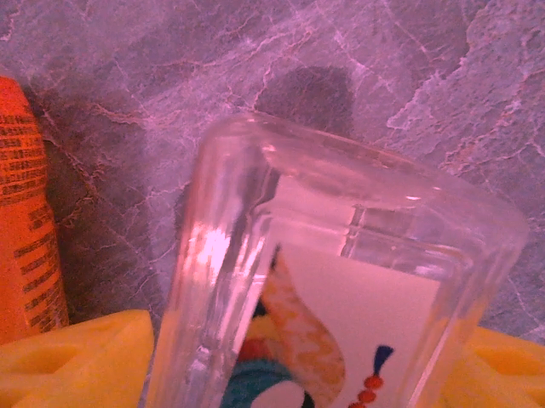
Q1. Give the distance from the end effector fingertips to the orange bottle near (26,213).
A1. 73 mm.

